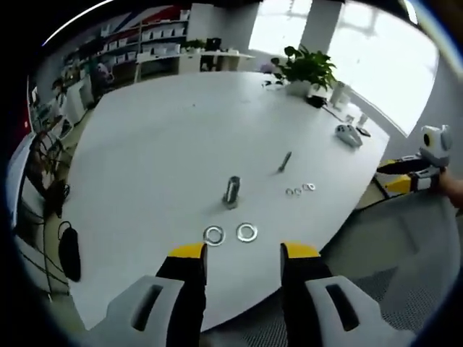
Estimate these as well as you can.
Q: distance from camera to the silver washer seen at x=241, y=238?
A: around 24.5 cm
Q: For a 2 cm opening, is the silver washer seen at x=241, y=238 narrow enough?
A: no
